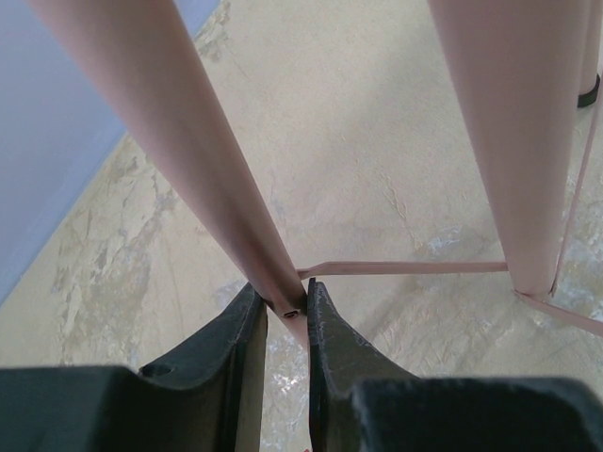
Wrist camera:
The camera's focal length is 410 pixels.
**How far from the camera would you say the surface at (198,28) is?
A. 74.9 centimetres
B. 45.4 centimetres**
B

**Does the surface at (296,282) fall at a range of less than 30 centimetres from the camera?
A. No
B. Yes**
B

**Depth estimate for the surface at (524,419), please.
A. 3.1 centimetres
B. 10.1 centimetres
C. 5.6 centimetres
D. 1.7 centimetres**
A

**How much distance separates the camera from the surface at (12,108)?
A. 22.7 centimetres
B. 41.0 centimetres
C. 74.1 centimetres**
B

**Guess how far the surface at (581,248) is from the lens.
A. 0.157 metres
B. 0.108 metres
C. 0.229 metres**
C

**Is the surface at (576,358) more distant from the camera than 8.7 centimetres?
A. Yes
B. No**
A

